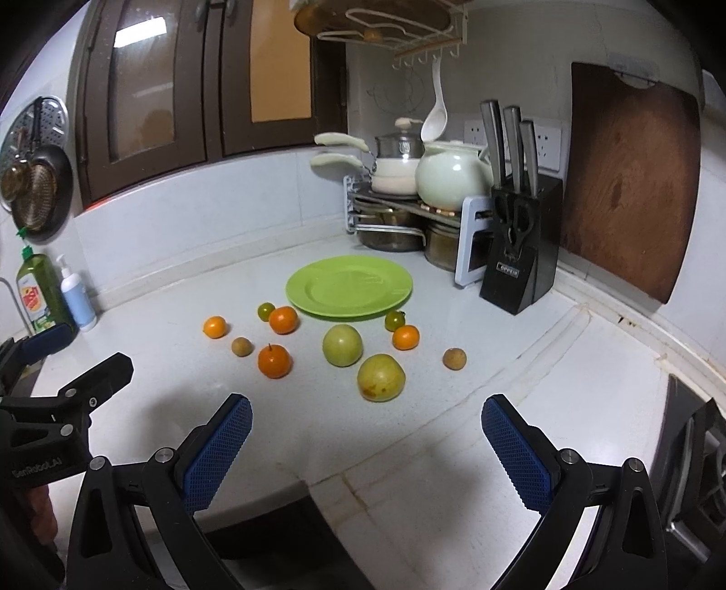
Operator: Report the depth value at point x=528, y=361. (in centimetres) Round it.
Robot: 33 cm
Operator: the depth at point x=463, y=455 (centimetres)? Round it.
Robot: 23 cm
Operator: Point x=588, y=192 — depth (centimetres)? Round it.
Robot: 35 cm
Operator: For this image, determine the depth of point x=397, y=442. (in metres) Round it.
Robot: 0.25 m
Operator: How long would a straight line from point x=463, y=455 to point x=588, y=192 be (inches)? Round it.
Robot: 19 in
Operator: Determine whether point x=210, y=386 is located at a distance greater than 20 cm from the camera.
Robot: yes
